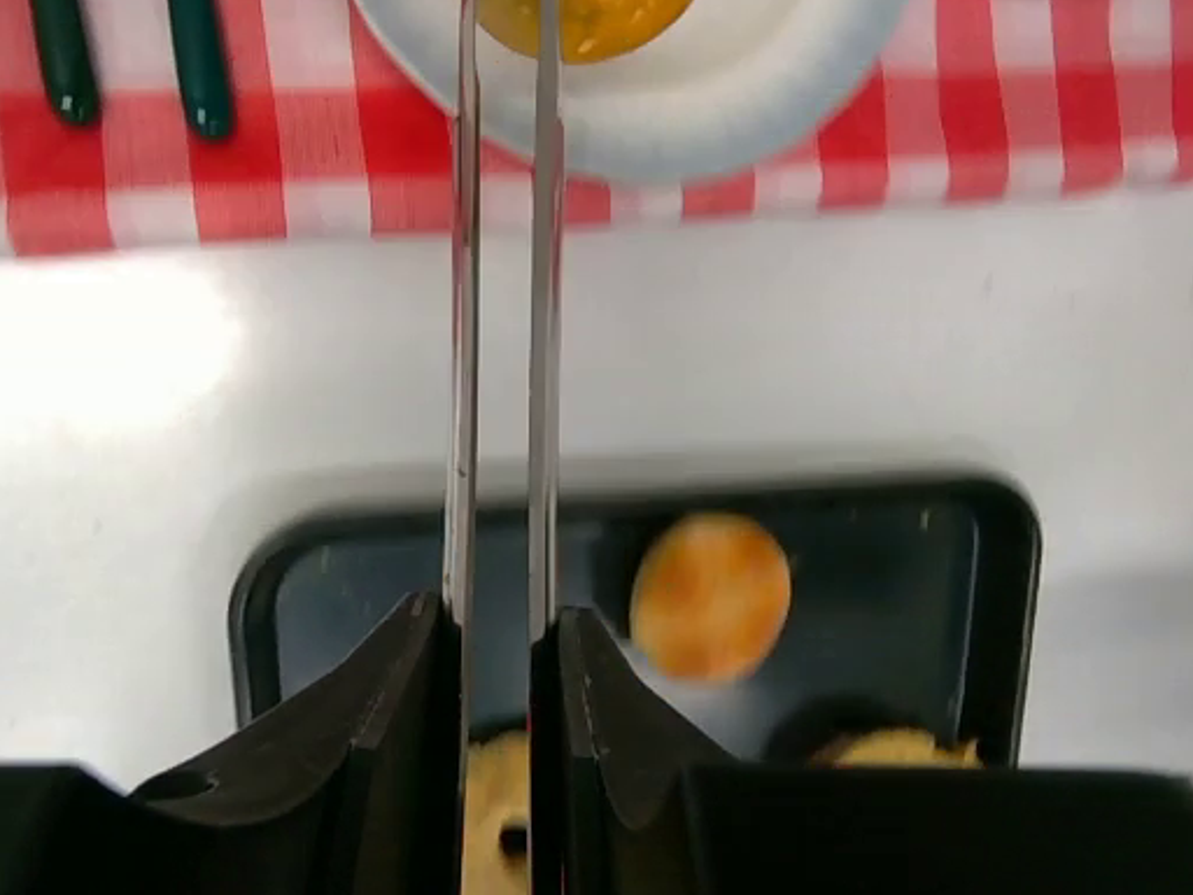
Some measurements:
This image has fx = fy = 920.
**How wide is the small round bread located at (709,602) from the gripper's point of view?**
The small round bread located at (709,602): about 0.061 m.

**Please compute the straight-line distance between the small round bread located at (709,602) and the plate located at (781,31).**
0.200 m

